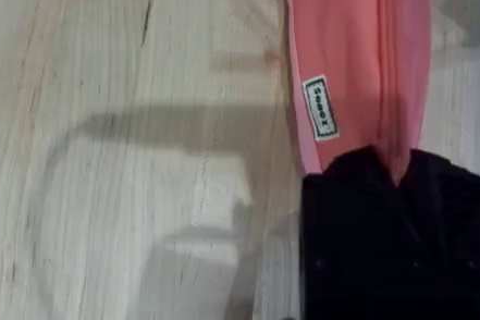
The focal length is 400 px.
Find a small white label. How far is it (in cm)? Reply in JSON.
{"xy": [325, 131], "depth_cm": 22.4}
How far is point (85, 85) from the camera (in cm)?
25.5
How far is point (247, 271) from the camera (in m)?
0.26
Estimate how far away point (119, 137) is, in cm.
25.5
